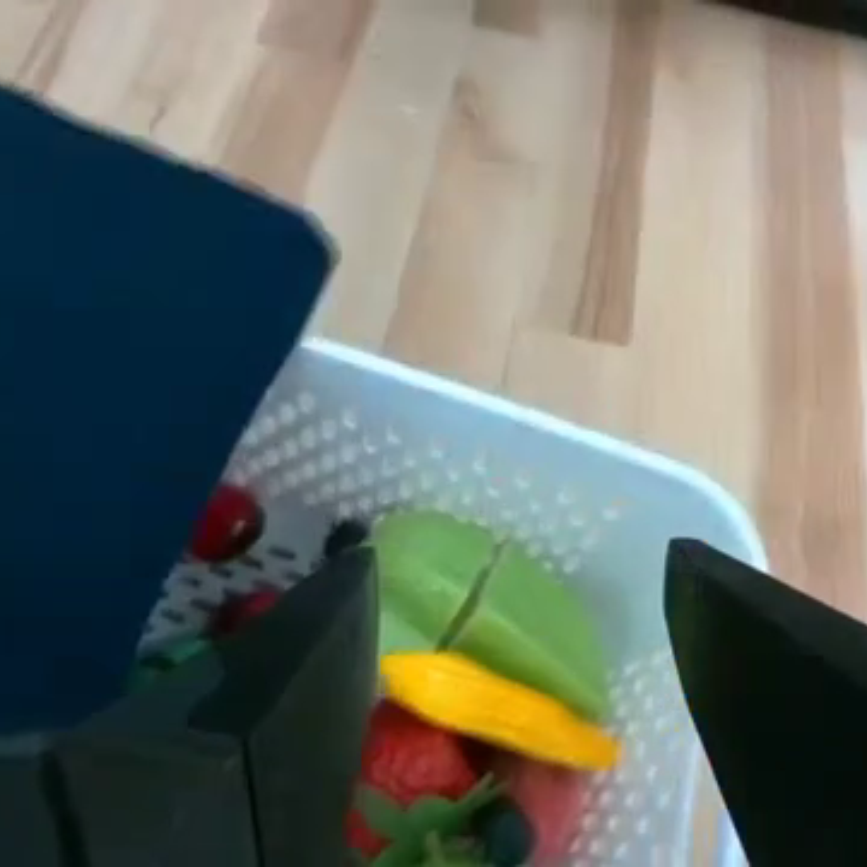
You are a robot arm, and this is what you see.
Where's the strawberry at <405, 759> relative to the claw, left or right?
With the gripper as reference, the strawberry at <405, 759> sits to the left.

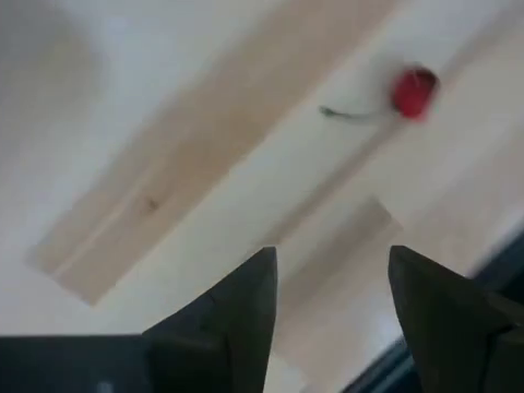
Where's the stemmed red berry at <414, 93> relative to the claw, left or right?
With the gripper as reference, the stemmed red berry at <414, 93> sits to the right.

